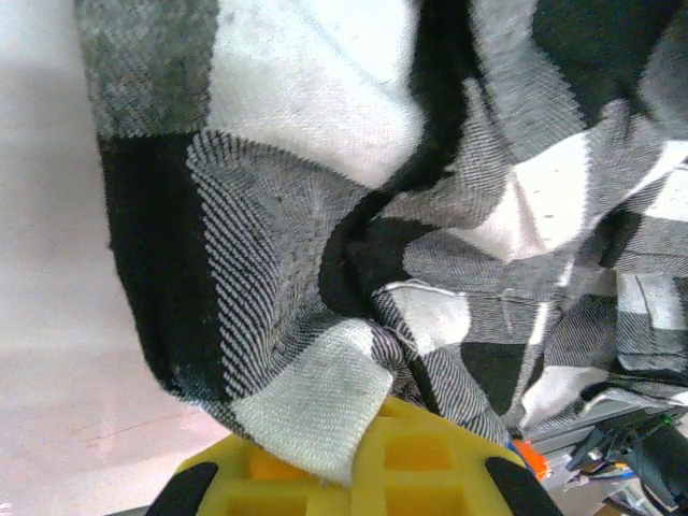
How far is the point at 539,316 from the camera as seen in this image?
142 millimetres

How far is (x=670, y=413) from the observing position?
17.44 inches

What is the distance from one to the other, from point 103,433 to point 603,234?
0.181 metres

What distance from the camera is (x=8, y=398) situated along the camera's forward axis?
0.338 feet

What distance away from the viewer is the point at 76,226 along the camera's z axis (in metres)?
0.085

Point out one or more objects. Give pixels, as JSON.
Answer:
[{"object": "cloth", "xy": [323, 215]}]

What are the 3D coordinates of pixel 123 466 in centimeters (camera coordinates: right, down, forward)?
(-7.2, 6.8, 13.6)

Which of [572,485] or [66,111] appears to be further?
[572,485]

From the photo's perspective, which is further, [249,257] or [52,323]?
[52,323]

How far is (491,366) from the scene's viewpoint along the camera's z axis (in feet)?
0.449

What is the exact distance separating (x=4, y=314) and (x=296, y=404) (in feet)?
0.228

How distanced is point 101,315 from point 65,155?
41mm

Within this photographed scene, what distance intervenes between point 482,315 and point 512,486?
0.077 m

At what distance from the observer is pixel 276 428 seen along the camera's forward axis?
0.067 m

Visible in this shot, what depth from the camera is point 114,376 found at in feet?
0.370

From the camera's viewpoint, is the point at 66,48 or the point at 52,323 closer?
the point at 66,48

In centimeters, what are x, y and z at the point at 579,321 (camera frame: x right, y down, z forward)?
(11.1, 3.0, 19.8)

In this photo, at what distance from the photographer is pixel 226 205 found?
6.3 centimetres
